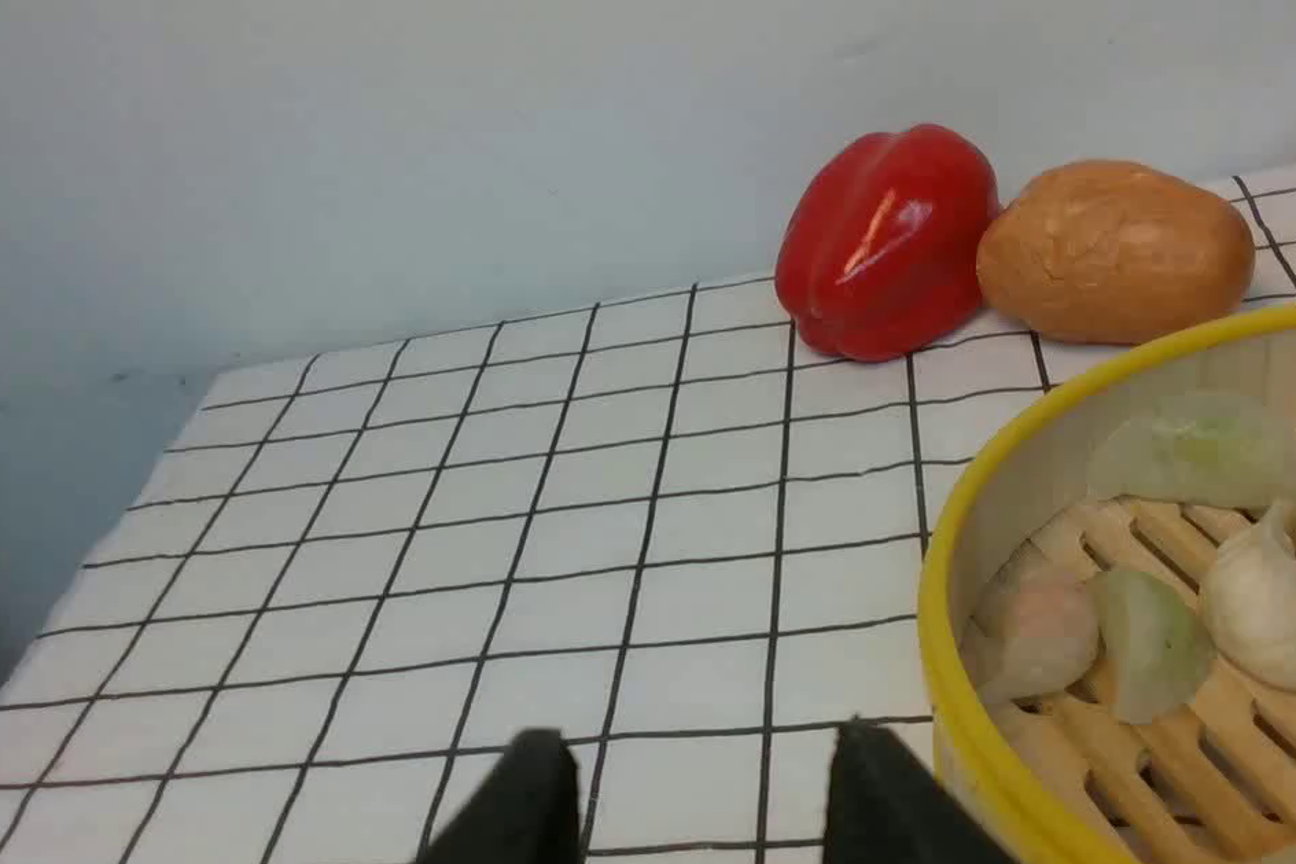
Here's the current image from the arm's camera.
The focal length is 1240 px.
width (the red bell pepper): 71 mm
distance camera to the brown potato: 420 mm
